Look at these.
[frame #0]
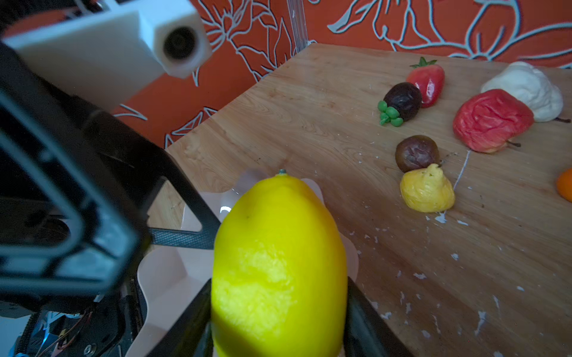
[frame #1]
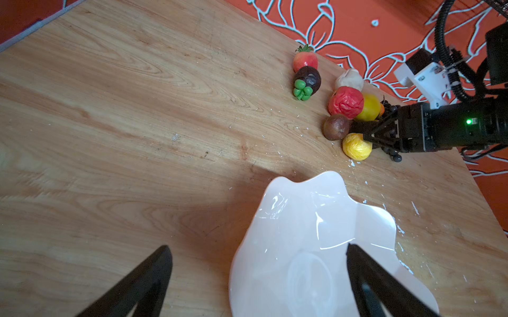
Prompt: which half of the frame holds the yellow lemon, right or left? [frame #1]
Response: right

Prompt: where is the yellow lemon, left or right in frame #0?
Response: right

